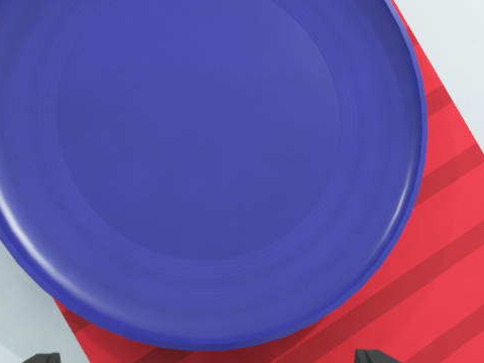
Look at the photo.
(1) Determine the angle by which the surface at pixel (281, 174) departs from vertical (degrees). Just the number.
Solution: 90
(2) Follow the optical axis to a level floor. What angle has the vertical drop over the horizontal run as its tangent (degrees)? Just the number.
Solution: 74
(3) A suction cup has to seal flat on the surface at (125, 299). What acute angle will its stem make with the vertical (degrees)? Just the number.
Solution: 22
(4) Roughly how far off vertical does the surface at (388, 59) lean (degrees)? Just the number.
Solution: 65
